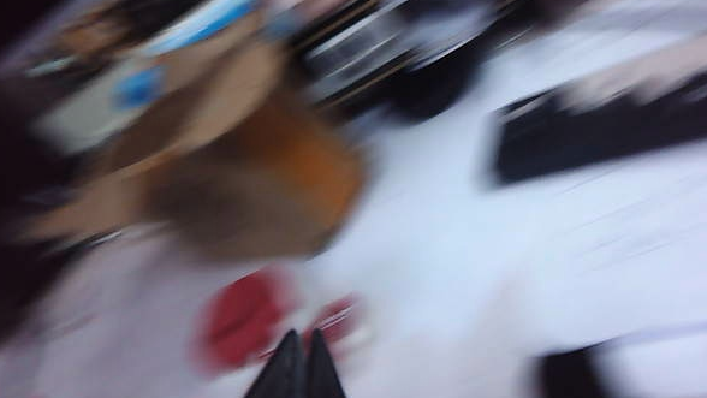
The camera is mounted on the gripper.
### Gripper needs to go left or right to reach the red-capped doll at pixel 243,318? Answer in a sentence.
Relative to my fingers, the red-capped doll at pixel 243,318 is on my left.

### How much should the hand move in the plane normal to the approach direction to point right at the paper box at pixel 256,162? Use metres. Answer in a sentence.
To center the paper box at pixel 256,162 on the tool axis, the gripper moves 0.068 metres to the left and 0.142 metres down.

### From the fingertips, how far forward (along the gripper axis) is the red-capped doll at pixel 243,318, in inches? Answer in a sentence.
Only counting the approach direction, the red-capped doll at pixel 243,318 is forward of the fingertip plane by 5.2 inches.

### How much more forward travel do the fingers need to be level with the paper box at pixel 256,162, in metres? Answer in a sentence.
The fingertips would draw level with the paper box at pixel 256,162 after a forward move of 0.249 metres.

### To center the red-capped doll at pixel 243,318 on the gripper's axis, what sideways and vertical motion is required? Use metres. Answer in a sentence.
The sideways and vertical offset from the gripper's axis to the red-capped doll at pixel 243,318 is 0.055 metres to the left and 0.158 metres down.

